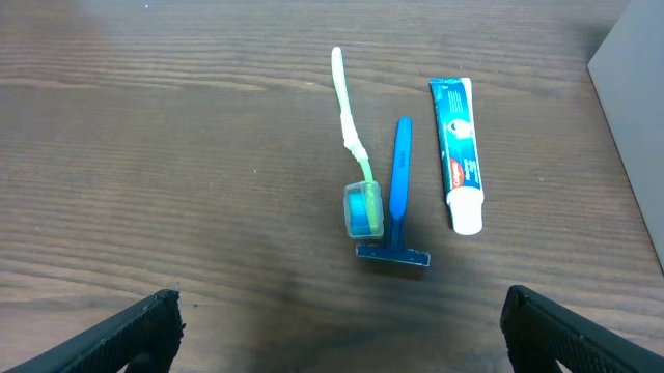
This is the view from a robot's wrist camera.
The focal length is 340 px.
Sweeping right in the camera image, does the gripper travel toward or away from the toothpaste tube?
Toward
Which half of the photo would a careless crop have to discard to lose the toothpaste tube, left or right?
Right
